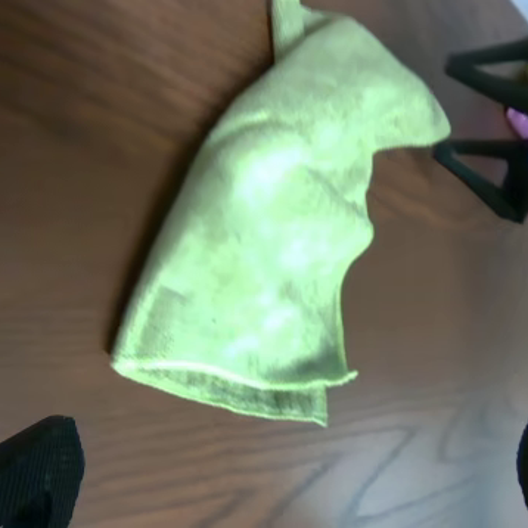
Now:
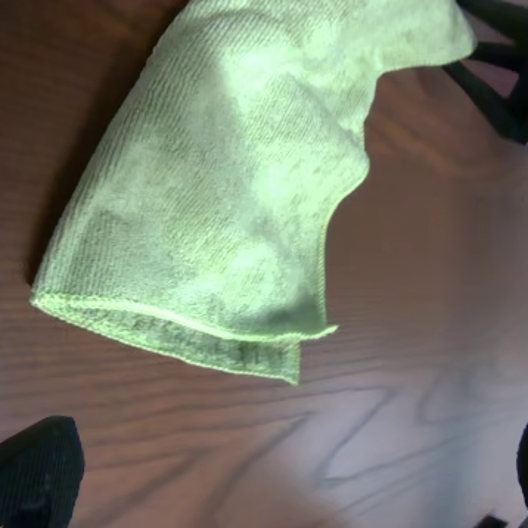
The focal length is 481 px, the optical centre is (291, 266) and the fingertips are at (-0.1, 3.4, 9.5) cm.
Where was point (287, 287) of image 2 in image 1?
[311, 340]
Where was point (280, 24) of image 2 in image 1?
[294, 130]
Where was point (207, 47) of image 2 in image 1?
[238, 154]
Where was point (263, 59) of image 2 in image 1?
[281, 157]
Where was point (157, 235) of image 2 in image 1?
[205, 305]
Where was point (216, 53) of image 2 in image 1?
[245, 157]
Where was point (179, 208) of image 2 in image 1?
[221, 282]
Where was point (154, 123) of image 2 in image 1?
[200, 215]
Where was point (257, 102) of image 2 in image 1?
[278, 190]
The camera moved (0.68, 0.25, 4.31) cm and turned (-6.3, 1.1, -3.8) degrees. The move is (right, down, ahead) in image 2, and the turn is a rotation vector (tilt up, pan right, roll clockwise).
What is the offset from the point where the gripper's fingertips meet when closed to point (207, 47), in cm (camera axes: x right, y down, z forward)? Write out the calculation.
Same point in image 1: (238, 154)
Lens distortion: small
Without the rotation = (238, 154) rotated by (6.3, -1.1, 3.8) degrees = (236, 93)
Shift in y = 93 - 47 = 46 px
Pixels from centre = 93 - 266 = -173 px
Depth = (focal length * move down - pixels from centre * move ahead) / shift = (481 * 0.25 - (-173) * 4.31) / 46 = (120.25 - (-745.63)) / 46 = 865.88 / 46 = 18.8 cm
Right of the camera = (x - centre x) * depth / focal length = (207 - 291) * 18.8 / 481 = -3.3 cm
Down from the camera = (y - centre y) * depth / focal length = (47 - 266) * 18.8 / 481 = -8.6 cm
Offset = (right, down, depth) - fingertips = (-3.3, -8.6, 18.8) - (-0.1, 3.4, 9.5) = (-3.2, -12.0, 9.3) cm
Between the fingers? no
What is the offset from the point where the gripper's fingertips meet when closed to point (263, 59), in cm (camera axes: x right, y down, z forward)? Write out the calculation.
Same point in image 1: (281, 157)
Lens distortion: small
Without the rotation = (281, 157) rotated by (6.3, -1.1, 3.8) degrees = (281, 99)
Shift in y = 99 - 59 = 40 px
Pixels from centre = 99 - 266 = -167 px
Depth = (focal length * move down - pixels from centre * move ahead) / shift = (481 * 0.25 - (-167) * 4.31) / 40 = (120.25 - (-719.77)) / 40 = 840.02 / 40 = 21.0 cm
Right of the camera = (x - centre x) * depth / focal length = (263 - 291) * 21.0 / 481 = -1.2 cm
Down from the camera = (y - centre y) * depth / focal length = (59 - 266) * 21.0 / 481 = -9.0 cm
Offset = (right, down, depth) - fingertips = (-1.2, -9.0, 21.0) - (-0.1, 3.4, 9.5) = (-1.1, -12.4, 11.5) cm
Between the fingers? no
